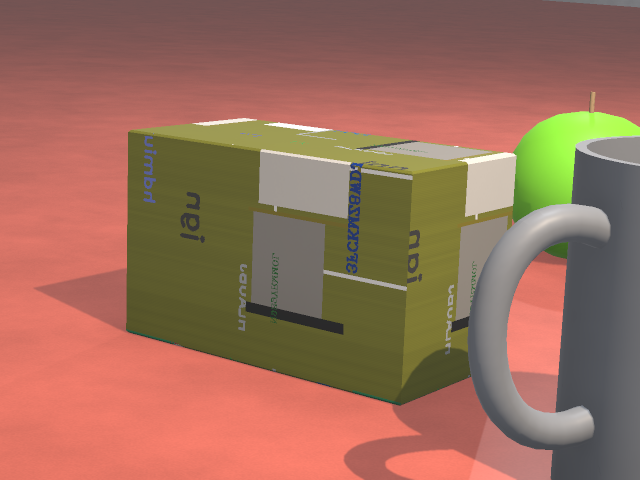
**Question:** is the mug near (588, 321) further away than 200 mm from cam
True or false?
**Answer:** true

**Question:** What's the camera's distance to point (550, 173)?
**Answer:** I'd estimate 655 mm.

**Question:** Estimate the camera's range to point (139, 201).
**Answer:** Close to 514 mm.

**Question:** What's the z-distance of the box near (313, 250) from the camera?
**Answer:** I'd estimate 466 mm.

**Question:** Is point (365, 55) further back in the scene than point (631, 467)? True or false?
**Answer:** true

**Question:** Of the two, point (537, 277) and point (428, 347), which one is farther back?
**Answer:** Point (537, 277), it's more distant.

**Question:** camera to point (425, 277) distance pls
**Answer:** Roughly 453 mm from the viewpoint.

